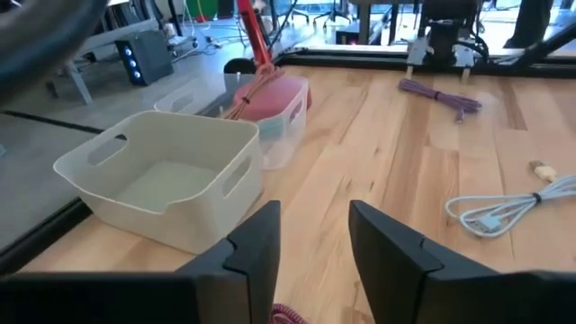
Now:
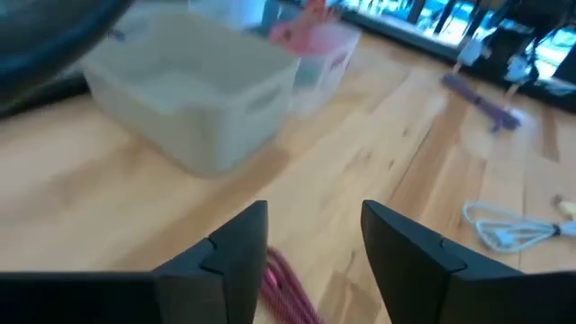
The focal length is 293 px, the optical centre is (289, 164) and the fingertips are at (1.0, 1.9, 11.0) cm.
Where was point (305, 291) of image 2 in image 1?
out of view
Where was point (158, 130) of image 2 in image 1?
[157, 228]
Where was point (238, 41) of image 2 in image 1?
[202, 127]
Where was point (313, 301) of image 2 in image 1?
out of view
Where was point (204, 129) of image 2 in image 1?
[194, 217]
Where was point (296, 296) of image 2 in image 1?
out of view
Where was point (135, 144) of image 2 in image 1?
[141, 245]
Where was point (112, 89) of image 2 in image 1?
[107, 204]
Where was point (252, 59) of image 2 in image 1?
[220, 136]
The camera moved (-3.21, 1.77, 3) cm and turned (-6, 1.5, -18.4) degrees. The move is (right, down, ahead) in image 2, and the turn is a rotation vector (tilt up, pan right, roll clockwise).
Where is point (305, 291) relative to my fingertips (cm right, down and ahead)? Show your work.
Match in image 1: out of view, so can't triangulate
Depth by eye ≈ 20.8 cm
Right of the camera = (x − centre x) × depth ÷ focal length = (305 − 289) × 20.8 ÷ 293 = 1.1 cm
Down from the camera = (y − centre y) × depth ÷ focal length = (291 − 164) × 20.8 ÷ 293 = 9.0 cm
From the fingertips = (right, down, depth) − fingertips = (1.1, 9.0, 20.8) − (1.0, 1.9, 11.0) = (0.1, 7.1, 9.8) cm
Would closing now pinch that exact spot? no
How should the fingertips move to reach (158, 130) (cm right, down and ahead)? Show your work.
Match in image 1: (157, 228)
Lens distortion: small
Corrected for the turn = (157, 228) rotated by (6, -1.5, 18.4) degrees = (140, 152)
Parallax in y = 152 − 130 = 22 px
Pixels from centre = 152 − 164 = -12 px
Depth = (focal length × move down − pixels from centre × move ahead) ÷ parallax = (293 × 1.77 − (-12) × 3) ÷ 22 = (518.61 − (-36)) ÷ 22 = 554.61 ÷ 22 = 25.2 cm
Right of the camera ≈ -11.4 cm
Down from the camera ≈ -3.0 cm
From the fingertips = (right, down, depth) − fingertips = (-11.4, -3.0, 25.2) − (1.0, 1.9, 11.0) = (-12.4, -4.9, 14.2) cm
Would closing now pinch that exact spot? no
